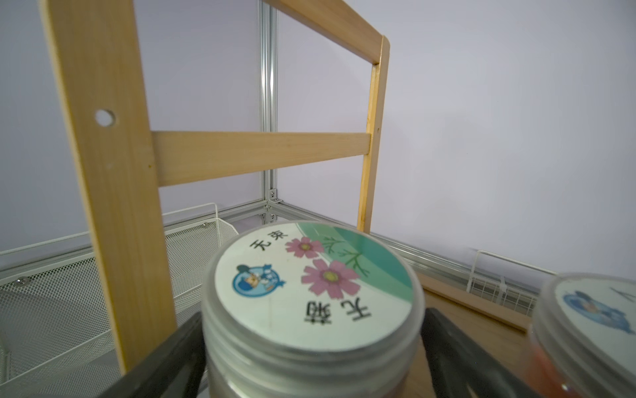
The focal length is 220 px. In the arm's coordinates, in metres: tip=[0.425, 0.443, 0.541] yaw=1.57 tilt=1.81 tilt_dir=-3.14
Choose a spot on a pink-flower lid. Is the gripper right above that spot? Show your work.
Pink-flower lid: pixel (312, 286)
Spot straight below the gripper: (315, 321)
Offset right in the picture ≈ -0.002 m
Offset up in the picture ≈ -0.017 m (measured in the arm's xy plane; from this camera angle, the point appears above the landing spot)
Picture right, in the arm's axes = (cos(yaw), sin(yaw)) = (cos(1.57), sin(1.57)) = (0.001, 1.000)
Picture up, in the arm's axes = (-sin(yaw), cos(yaw)) = (-1.000, 0.001)
Move = offset right × picture right + offset up × picture up = -0.002 × (0.001, 1.000) + (-0.017) × (-1.000, 0.001) = (0.017, -0.002) m
Target = tip + move = (0.425, 0.443) + (0.017, -0.002) = (0.442, 0.441) m
Length of the move = √(0.017² + (-0.002)²) = 0.017 m
Lined up (within 0.02 m)? 0.017 < 0.02, so yes
